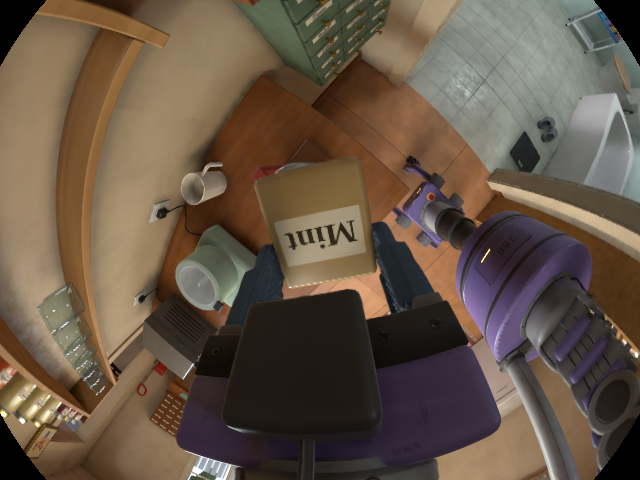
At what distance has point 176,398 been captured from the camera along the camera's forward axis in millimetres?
1794

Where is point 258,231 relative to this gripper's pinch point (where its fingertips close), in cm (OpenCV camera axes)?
(-22.0, -3.7, 59.2)

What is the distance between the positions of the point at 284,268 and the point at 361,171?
84 millimetres

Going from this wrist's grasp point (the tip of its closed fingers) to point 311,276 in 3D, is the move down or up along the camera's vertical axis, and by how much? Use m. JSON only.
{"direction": "down", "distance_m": 0.019}

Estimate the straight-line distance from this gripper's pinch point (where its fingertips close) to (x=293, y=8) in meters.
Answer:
0.412

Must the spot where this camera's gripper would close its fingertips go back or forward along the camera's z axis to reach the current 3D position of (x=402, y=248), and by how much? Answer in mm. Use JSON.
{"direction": "back", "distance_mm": 44}

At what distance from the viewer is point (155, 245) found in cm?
75.5

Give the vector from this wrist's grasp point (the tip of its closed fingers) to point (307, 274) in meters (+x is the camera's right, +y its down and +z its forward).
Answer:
(-0.013, 0.018, -0.002)

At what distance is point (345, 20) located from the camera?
0.355 m

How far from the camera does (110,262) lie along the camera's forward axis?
496 millimetres

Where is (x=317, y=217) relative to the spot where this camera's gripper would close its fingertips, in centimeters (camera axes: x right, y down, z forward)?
(-0.6, -2.1, -2.0)

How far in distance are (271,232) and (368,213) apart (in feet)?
0.211

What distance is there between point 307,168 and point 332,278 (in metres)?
0.079

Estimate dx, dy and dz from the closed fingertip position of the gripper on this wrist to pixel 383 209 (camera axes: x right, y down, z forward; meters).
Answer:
(0.195, -0.103, 0.507)

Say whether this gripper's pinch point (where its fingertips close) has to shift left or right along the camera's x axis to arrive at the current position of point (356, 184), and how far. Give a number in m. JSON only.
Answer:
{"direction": "right", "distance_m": 0.018}

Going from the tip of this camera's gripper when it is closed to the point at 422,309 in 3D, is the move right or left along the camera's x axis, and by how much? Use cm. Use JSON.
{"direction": "right", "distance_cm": 3.1}

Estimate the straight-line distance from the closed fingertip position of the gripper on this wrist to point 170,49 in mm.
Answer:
497

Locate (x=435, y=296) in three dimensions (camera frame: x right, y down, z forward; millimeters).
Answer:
(47, 23, 79)

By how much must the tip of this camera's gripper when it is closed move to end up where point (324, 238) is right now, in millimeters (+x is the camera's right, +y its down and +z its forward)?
(-1, -8, -14)

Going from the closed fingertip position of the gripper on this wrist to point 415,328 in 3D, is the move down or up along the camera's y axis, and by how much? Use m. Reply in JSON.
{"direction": "down", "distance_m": 0.021}
